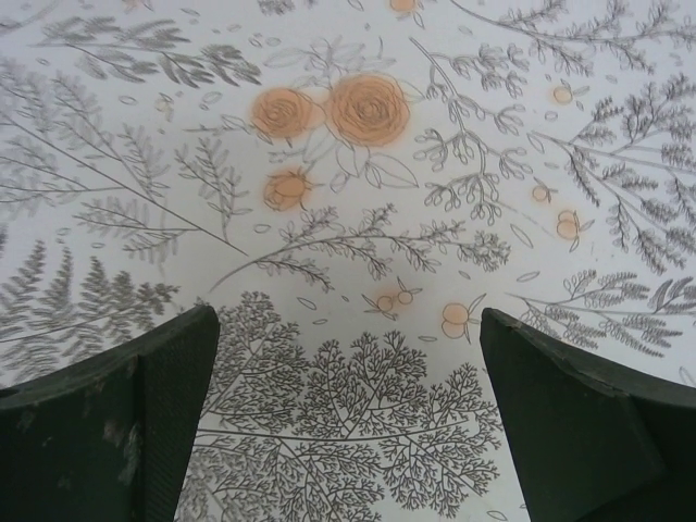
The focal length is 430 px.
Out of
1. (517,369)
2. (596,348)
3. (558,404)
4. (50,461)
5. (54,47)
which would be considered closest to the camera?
(50,461)

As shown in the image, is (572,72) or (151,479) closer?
(151,479)

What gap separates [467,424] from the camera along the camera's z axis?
17.3cm

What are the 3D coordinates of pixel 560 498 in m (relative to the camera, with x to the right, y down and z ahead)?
(0.049, 0.053, 0.095)

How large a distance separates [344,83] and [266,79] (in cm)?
3.8

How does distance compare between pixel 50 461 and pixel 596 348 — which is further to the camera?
pixel 596 348

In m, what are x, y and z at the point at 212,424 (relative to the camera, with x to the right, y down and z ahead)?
(-0.053, 0.066, 0.171)

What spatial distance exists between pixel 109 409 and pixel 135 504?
27mm

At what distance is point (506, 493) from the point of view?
16.7cm

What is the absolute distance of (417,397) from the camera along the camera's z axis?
17.5cm

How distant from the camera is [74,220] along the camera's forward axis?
0.619ft

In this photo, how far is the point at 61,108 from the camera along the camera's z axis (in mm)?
201

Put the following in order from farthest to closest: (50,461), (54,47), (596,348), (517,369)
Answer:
1. (54,47)
2. (596,348)
3. (517,369)
4. (50,461)

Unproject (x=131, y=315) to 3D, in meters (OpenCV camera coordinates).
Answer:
(-0.090, 0.023, 0.180)

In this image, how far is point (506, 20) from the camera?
8.61 inches

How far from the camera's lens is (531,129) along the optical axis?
20.4cm

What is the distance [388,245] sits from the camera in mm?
190

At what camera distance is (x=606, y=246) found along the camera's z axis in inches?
7.56

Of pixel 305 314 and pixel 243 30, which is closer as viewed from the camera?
pixel 305 314

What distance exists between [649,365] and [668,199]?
0.079 m

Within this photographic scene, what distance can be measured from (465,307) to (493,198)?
53 mm

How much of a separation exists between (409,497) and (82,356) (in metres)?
0.145
